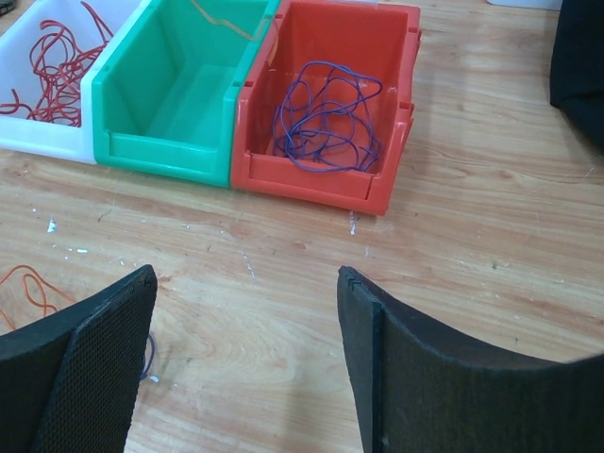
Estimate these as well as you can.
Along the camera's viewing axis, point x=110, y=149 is 32 cm out.
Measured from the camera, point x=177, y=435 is 25 cm away.
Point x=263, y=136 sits 34 cm from the camera.
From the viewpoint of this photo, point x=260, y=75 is 31 cm away.
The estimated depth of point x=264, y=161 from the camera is 30 cm.
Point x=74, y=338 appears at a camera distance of 8 cm.
